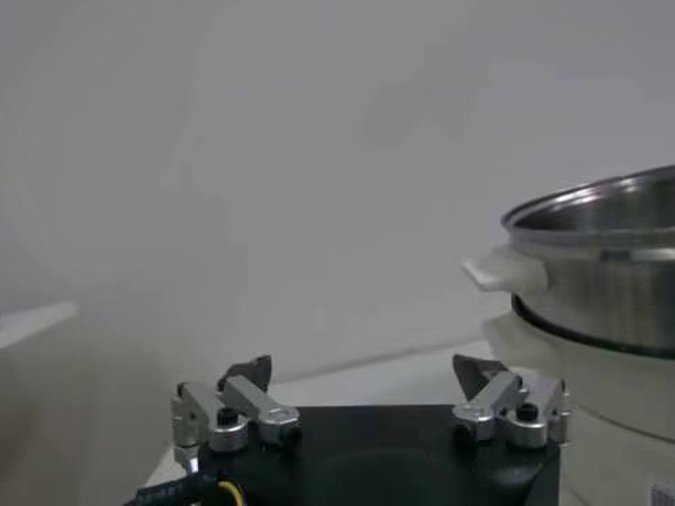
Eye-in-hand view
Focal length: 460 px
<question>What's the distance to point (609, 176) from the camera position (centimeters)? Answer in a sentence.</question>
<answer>Looking through the camera, point (609, 176) is about 65.3 cm away.</answer>
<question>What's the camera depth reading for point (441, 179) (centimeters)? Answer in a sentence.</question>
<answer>In camera coordinates, point (441, 179) has a depth of 65.2 cm.</answer>
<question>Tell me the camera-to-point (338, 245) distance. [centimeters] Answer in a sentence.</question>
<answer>The z-distance from the camera to point (338, 245) is 66.8 cm.</answer>
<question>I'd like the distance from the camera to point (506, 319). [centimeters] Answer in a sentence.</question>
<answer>From the viewpoint of this photo, point (506, 319) is 36.6 cm away.</answer>
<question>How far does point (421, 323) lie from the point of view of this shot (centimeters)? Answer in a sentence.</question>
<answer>Point (421, 323) is at a depth of 68.5 cm.</answer>
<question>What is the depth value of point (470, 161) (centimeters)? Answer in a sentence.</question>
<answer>The depth of point (470, 161) is 64.8 cm.</answer>
